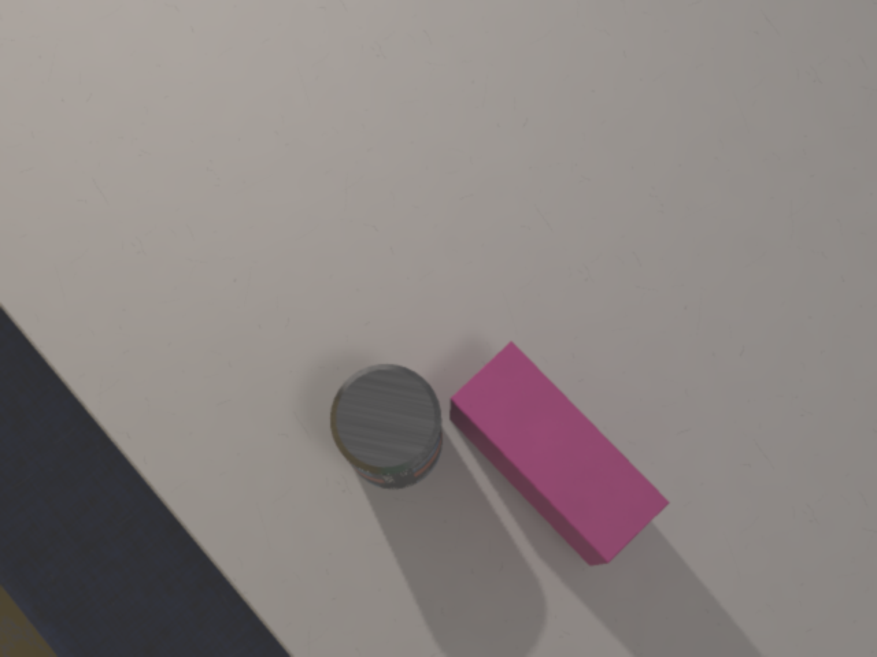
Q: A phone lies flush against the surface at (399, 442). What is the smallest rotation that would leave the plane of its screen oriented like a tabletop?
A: About 0 degrees.
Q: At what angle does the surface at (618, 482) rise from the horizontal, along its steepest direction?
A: About 0 degrees.
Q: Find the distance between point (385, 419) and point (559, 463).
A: About 4 in.
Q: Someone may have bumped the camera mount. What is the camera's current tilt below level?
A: About 79 degrees.
